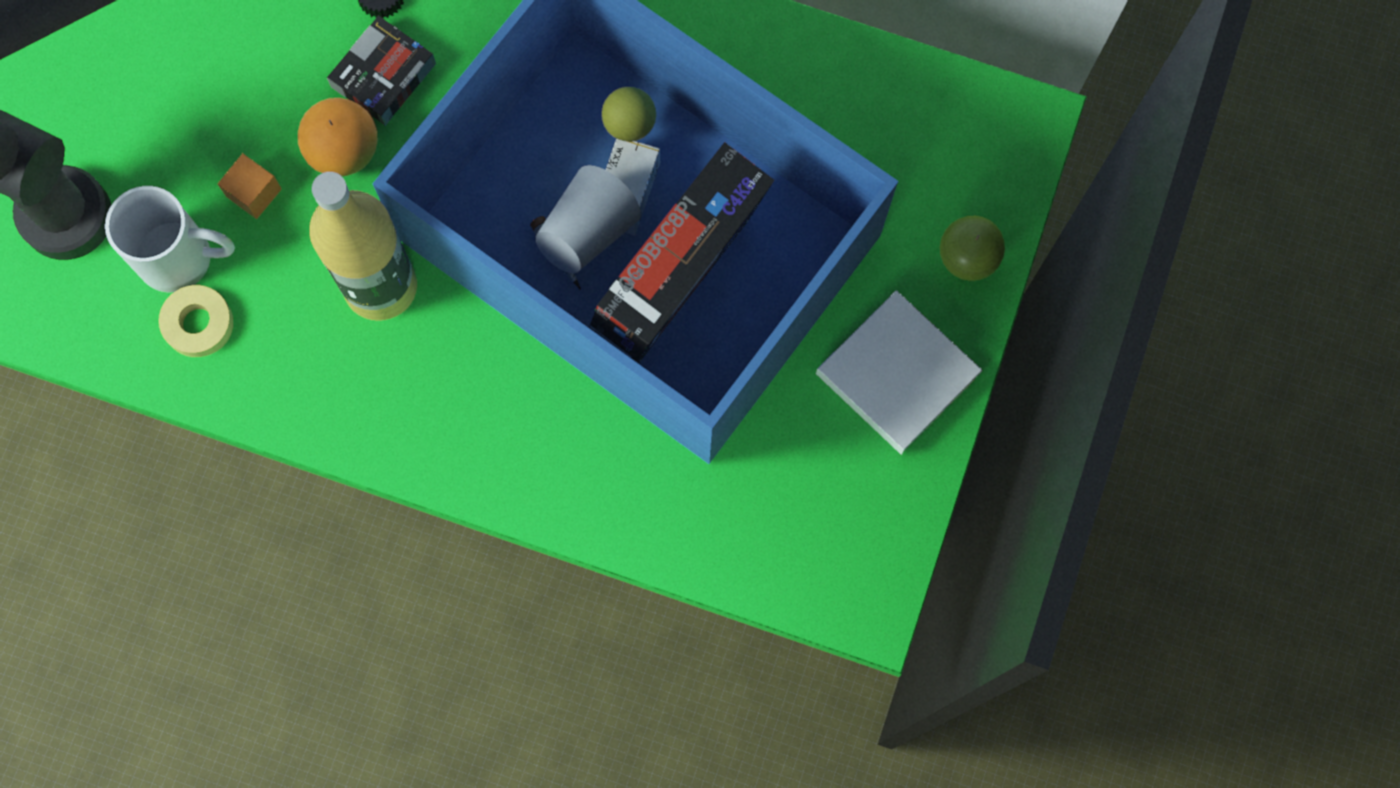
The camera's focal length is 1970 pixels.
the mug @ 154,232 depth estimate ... 7 feet
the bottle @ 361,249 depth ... 6 feet
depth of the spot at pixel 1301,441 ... 9 feet
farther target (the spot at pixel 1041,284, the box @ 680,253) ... the spot at pixel 1041,284
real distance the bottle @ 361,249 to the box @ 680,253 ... 1 foot
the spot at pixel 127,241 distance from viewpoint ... 7 feet
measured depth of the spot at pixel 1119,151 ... 7 feet
